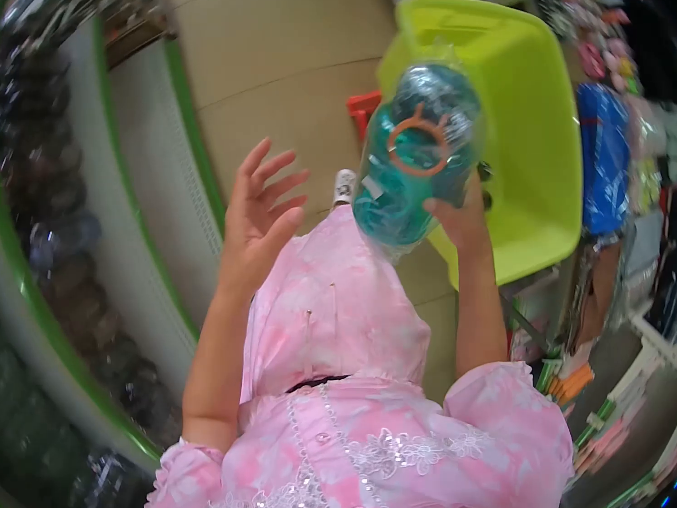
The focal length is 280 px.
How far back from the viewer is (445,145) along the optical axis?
18.3cm

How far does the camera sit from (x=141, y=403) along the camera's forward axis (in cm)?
63.5

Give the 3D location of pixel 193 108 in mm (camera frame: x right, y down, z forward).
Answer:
(-580, -610, 917)

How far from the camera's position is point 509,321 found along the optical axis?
947 millimetres

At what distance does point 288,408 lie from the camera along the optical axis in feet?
0.706

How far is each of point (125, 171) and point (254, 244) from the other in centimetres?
112.3

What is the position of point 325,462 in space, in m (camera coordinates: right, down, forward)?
(-0.005, 0.141, 0.150)

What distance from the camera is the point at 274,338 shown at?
45.1 centimetres

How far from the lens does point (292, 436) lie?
184mm

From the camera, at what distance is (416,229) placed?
0.297m

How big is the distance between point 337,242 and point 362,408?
0.526 metres

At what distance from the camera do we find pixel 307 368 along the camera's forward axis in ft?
1.156

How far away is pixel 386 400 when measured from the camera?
212 millimetres

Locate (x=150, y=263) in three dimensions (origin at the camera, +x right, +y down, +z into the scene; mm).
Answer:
(-512, 24, 639)

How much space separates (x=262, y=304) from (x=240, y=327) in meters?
0.281
